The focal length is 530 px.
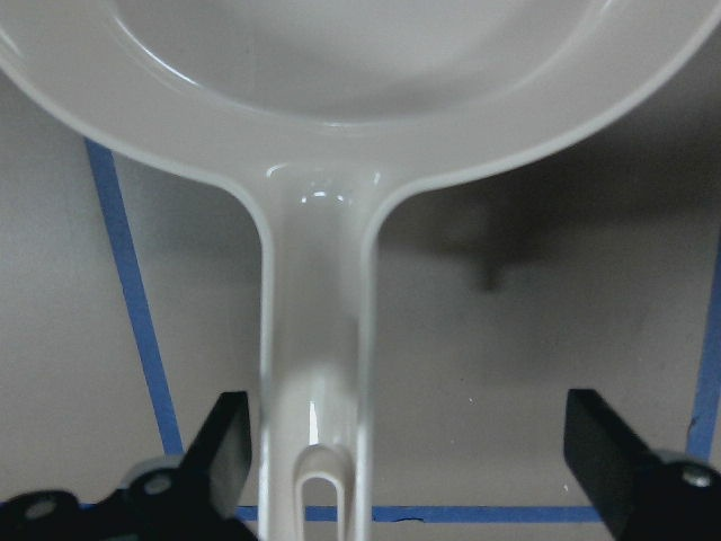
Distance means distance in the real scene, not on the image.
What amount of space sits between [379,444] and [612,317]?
11.7 centimetres

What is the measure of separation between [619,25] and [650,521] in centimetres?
15.1

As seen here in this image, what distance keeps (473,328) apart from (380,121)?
93 mm

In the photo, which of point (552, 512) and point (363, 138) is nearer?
point (363, 138)

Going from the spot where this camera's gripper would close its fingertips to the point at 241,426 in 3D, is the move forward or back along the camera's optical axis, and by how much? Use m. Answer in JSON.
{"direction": "back", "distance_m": 0.023}

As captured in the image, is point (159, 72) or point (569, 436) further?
point (159, 72)

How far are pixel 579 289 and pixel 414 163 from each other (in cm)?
9.2

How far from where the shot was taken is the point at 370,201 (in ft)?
0.548

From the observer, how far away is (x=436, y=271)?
0.213 meters

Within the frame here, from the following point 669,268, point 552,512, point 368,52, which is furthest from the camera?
point 552,512

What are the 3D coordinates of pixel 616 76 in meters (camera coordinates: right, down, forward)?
(0.077, -0.060, 0.164)

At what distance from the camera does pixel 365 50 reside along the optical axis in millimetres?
184

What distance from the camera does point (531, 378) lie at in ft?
0.746

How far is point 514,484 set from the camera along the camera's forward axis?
0.247m

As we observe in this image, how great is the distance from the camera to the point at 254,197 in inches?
6.41

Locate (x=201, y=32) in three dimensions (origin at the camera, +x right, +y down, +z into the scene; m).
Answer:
(-0.059, -0.083, 0.184)

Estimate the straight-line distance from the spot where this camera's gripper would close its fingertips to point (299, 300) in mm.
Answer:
44

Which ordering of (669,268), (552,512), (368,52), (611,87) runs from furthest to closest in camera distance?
1. (552,512)
2. (669,268)
3. (368,52)
4. (611,87)

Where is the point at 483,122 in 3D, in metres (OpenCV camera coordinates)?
(0.039, -0.050, 0.178)

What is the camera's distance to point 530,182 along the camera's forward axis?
0.651 feet

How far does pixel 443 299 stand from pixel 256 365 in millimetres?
88

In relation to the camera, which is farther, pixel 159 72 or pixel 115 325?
pixel 115 325

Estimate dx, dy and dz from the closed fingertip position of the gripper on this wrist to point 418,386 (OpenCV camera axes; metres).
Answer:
(0.010, 0.013, 0.073)

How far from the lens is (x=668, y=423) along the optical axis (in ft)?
0.755

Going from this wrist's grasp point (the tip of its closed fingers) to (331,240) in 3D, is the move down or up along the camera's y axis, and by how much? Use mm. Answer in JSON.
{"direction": "up", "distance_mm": 48}

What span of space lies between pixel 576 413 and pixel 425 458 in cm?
12.5

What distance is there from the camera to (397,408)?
0.778 feet
